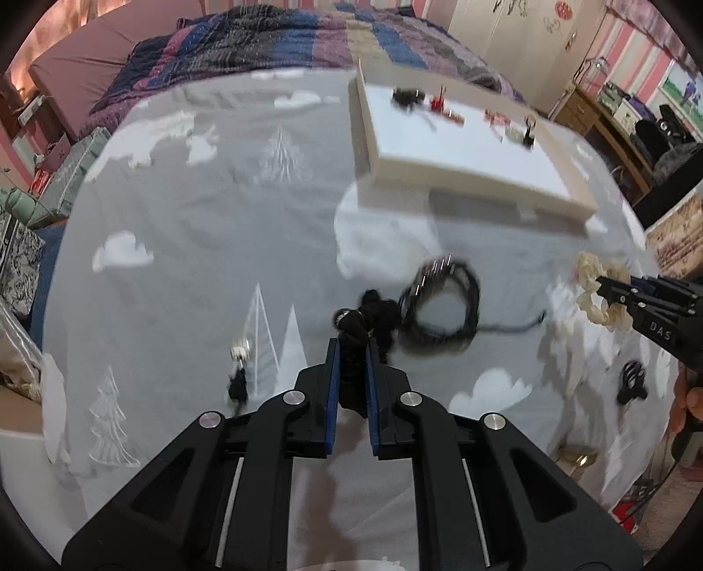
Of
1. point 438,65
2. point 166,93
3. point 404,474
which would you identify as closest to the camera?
point 404,474

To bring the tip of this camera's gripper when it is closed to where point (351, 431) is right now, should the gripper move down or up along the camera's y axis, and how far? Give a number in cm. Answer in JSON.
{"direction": "down", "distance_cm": 6.0}

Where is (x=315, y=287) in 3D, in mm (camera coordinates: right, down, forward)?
(-25, 5, 187)

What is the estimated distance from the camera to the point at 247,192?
212 millimetres

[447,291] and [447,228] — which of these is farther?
[447,228]

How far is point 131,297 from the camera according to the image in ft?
0.52

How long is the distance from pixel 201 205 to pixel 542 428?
1.146ft

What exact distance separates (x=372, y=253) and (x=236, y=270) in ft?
0.33

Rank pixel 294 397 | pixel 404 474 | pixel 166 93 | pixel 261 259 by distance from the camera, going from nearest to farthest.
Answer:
pixel 294 397 → pixel 404 474 → pixel 261 259 → pixel 166 93

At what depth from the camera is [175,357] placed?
151 mm

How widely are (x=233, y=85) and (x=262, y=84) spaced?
4.3cm

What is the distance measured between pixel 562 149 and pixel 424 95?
240 mm

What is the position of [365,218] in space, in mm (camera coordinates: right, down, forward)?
(11, -50, 216)

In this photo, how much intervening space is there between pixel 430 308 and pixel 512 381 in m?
0.09

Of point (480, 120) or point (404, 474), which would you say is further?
point (480, 120)

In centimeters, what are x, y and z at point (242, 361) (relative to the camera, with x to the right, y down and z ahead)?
(-7.0, 5.2, 15.9)

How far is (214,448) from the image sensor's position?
50 mm

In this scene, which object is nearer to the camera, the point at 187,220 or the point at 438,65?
the point at 187,220

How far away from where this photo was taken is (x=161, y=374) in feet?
0.47

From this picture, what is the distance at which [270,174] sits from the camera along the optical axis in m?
0.22

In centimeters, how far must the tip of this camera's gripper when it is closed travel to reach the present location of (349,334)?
2.1

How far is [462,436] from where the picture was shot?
61 millimetres

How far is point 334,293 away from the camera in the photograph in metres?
0.19

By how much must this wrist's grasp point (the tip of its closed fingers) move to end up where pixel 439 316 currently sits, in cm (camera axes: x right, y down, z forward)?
(6.5, -0.9, 6.1)

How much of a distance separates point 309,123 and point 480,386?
0.978ft

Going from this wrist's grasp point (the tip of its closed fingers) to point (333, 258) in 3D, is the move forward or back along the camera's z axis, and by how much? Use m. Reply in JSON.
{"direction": "forward", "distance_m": 0.067}

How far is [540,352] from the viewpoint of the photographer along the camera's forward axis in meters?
0.19
